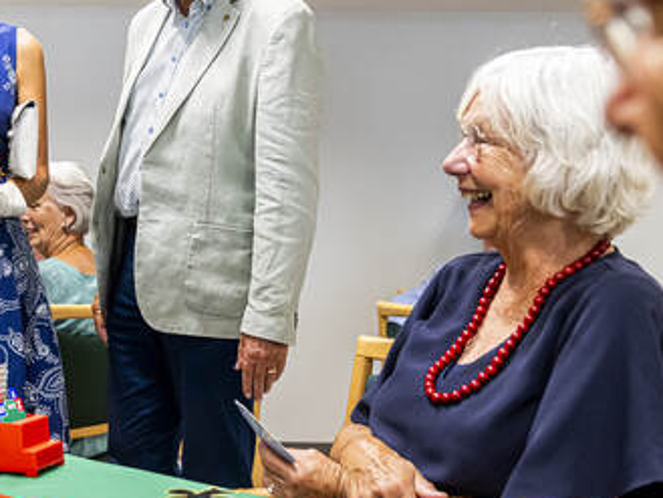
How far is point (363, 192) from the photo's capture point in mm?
6394

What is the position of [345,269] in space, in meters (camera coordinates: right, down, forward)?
(0.07, 0.12, 6.38)

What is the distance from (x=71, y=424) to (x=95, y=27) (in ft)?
10.8

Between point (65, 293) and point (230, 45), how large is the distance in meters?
1.47

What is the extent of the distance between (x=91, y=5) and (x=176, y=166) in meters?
3.79

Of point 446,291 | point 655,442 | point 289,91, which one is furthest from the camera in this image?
point 289,91

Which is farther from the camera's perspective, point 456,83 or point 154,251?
point 456,83

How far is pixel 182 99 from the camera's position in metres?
2.66

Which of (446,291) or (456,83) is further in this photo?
(456,83)

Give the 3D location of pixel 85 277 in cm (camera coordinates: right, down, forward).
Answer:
(-88, 10, 387)

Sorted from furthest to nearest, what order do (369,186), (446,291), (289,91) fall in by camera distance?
(369,186)
(289,91)
(446,291)

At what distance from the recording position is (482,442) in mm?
1749

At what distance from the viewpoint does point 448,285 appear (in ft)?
6.73

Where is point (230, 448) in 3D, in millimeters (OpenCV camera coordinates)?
(-236, 467, 2572)

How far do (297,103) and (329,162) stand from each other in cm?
377

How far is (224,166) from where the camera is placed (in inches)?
104

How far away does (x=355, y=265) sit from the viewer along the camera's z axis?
6.39 metres

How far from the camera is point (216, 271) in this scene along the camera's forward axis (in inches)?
102

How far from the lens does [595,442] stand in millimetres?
1631

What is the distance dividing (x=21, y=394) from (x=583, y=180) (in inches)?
54.9

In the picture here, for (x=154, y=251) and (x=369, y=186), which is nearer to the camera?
(x=154, y=251)

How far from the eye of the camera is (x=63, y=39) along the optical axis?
6.13 metres

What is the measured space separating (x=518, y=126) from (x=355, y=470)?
608 mm
